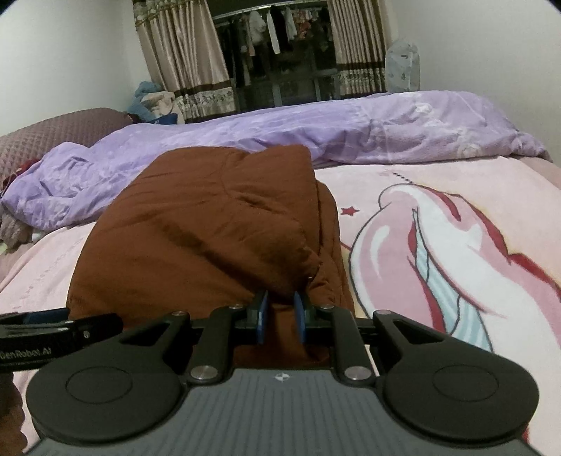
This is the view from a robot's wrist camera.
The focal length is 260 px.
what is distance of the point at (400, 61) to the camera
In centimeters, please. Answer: Approximately 181.6 cm.
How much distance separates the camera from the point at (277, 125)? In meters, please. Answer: It's 0.674 m away.
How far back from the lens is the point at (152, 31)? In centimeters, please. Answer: Roughly 191.2 cm from the viewpoint.
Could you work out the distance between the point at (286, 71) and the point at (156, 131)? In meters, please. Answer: Approximately 2.407 m.
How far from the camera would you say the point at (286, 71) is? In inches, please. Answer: The point at (286, 71) sits about 122.8 in away.
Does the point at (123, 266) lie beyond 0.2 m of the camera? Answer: no
